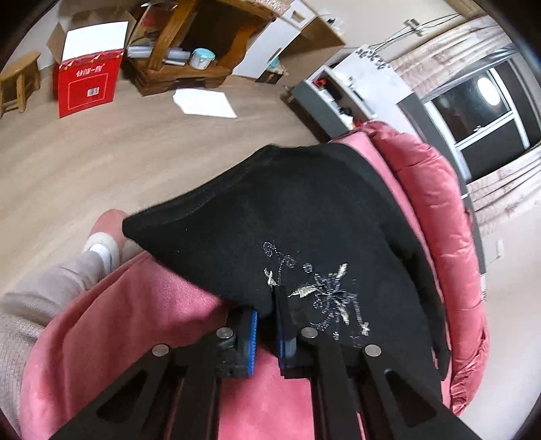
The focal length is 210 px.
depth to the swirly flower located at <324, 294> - 5.8 in
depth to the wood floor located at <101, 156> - 18.6 in
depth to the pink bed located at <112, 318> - 3.2 in
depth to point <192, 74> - 26.8 in
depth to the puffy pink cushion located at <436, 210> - 18.0 in
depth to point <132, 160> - 21.3 in
